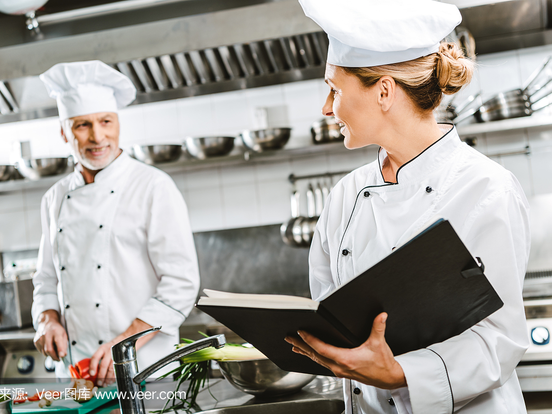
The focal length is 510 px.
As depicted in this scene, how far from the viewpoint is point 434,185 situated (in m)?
1.02

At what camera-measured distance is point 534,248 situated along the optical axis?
2.97m

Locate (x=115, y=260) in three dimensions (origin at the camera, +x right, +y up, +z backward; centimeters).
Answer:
(-59, -20, -188)

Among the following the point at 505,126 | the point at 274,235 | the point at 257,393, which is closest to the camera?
the point at 257,393

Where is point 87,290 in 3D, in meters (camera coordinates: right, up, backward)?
(-0.69, -0.31, -1.88)

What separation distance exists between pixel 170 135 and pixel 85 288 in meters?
1.80

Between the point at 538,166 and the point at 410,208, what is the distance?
238 cm

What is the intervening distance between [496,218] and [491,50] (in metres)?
2.45

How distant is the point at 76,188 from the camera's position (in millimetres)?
2008

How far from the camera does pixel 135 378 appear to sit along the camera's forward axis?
102cm

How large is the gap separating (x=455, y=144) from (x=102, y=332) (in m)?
1.40

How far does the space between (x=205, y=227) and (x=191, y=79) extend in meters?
1.01

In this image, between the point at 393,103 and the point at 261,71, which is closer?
the point at 393,103

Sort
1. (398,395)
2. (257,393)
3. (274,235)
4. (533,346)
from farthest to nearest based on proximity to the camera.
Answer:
(274,235), (533,346), (257,393), (398,395)

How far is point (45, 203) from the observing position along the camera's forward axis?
2.15 metres

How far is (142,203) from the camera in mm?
1905

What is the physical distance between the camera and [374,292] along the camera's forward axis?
756 millimetres

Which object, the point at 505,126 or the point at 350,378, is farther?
the point at 505,126

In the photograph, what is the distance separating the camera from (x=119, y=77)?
2.00 m

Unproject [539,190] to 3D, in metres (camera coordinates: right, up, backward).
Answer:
(1.53, 0.10, -3.02)

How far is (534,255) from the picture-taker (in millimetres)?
2984

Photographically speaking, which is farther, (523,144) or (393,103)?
(523,144)

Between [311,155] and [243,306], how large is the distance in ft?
8.54
